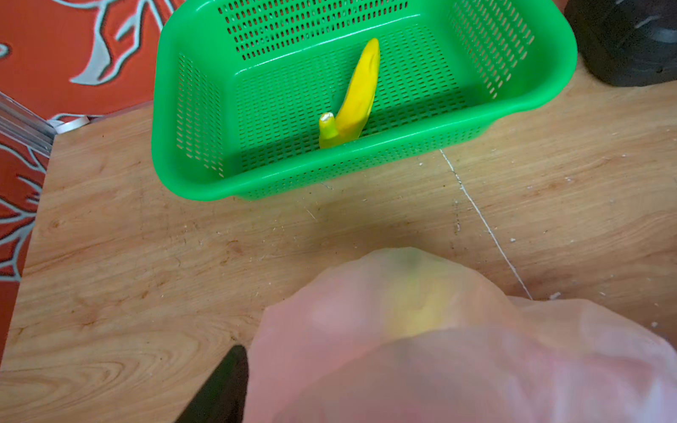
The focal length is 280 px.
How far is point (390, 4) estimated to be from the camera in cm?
37.1

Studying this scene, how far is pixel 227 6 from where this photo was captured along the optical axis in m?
0.331

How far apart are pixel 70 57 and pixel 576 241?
2.052 ft

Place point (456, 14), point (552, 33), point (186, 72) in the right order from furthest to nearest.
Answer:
point (456, 14) > point (186, 72) > point (552, 33)

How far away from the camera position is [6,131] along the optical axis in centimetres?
38.5

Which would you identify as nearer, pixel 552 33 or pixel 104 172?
pixel 552 33

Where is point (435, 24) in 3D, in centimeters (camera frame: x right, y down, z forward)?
(12.6, -23.0, 37.3)

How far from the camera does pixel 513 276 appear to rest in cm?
27.5

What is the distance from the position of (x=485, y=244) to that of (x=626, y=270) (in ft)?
0.360

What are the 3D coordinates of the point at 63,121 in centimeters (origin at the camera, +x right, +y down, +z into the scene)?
(-45.0, -13.8, 42.9)

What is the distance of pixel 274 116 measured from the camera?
0.363 m

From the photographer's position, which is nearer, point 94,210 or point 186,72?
point 186,72

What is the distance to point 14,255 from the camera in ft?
1.232

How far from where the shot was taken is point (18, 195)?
15.55 inches

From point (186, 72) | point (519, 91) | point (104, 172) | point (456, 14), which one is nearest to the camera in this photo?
point (519, 91)

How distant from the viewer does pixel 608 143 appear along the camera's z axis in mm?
305

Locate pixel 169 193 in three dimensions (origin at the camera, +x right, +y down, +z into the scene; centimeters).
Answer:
(-21.8, -2.2, 35.2)

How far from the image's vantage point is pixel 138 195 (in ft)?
1.172

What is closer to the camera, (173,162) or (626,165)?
(173,162)

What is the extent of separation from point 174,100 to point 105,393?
0.952ft

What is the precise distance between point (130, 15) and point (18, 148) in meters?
0.285

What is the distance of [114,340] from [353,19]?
1.525ft

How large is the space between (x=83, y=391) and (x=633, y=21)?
0.637m
